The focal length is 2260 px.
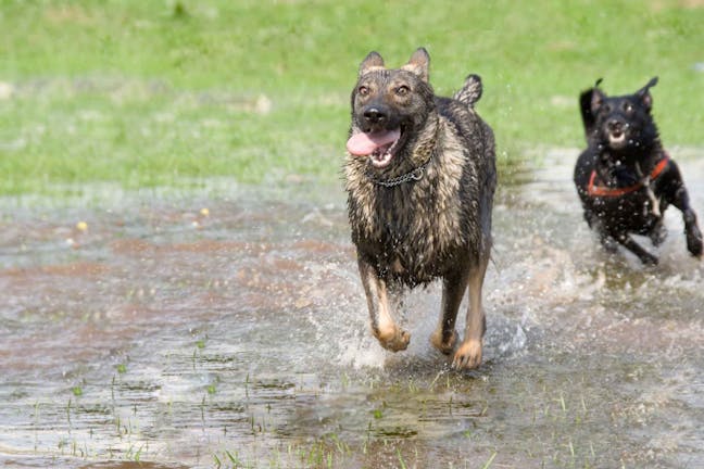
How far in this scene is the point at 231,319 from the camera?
14750mm

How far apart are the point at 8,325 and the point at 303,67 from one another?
108 feet

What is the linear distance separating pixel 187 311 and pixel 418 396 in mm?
4087

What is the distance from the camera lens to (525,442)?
9766mm

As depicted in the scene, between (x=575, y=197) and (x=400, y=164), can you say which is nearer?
(x=400, y=164)

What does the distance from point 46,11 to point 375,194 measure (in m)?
43.2

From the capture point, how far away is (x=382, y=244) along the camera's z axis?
12.1 m

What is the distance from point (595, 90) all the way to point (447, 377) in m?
6.37

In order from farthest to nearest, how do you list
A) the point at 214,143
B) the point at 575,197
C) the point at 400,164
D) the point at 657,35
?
the point at 657,35 > the point at 214,143 > the point at 575,197 > the point at 400,164

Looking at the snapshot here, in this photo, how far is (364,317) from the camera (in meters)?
14.8

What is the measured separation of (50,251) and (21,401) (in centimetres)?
748

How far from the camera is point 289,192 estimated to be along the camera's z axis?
24406 millimetres

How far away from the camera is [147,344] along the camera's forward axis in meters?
13.5

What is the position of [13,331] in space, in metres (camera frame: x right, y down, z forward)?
(-2.11, 0.61, 14.09)

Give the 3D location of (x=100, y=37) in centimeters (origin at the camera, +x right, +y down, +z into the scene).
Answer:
(-573, -449, 5153)

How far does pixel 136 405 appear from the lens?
441 inches

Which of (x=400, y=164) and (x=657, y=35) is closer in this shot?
(x=400, y=164)

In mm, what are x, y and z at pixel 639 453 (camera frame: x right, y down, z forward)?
(1188, 905, 9352)

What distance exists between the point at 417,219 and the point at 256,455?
2.63 metres

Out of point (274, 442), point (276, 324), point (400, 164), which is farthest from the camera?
point (276, 324)

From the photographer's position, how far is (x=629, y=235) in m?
18.0

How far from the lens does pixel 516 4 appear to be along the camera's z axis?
54.0 metres

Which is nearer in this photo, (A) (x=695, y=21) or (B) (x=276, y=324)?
(B) (x=276, y=324)
